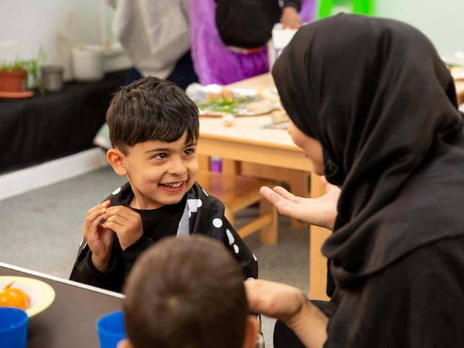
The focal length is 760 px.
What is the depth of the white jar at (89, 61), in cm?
477.3
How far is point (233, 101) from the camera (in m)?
2.992
